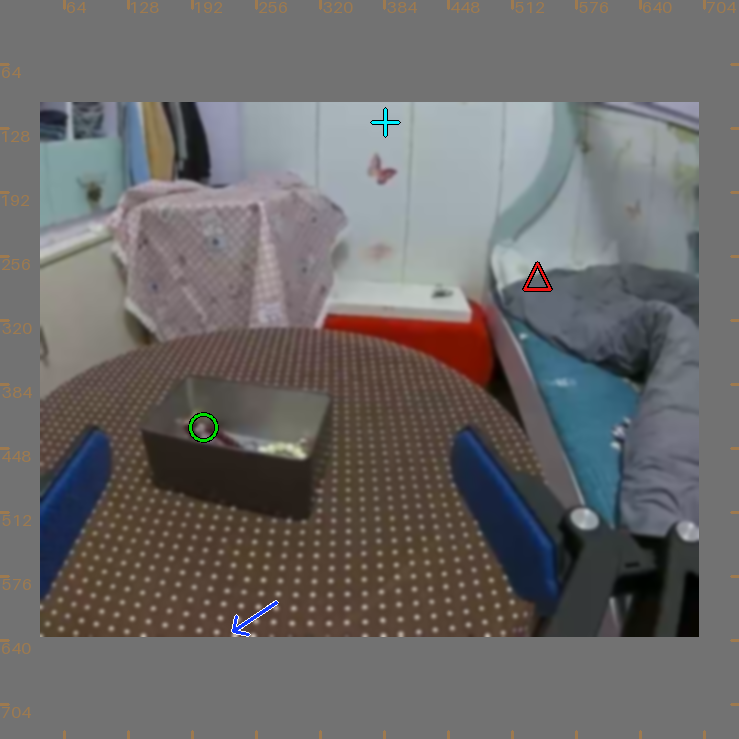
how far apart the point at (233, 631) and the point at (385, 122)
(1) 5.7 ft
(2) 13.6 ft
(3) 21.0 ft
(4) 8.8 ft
1
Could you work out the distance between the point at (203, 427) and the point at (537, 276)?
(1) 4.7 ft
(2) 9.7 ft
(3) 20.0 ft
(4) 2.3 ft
1
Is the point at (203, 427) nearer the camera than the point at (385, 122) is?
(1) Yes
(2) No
1
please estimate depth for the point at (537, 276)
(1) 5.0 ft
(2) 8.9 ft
1
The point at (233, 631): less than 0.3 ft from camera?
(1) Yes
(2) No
2
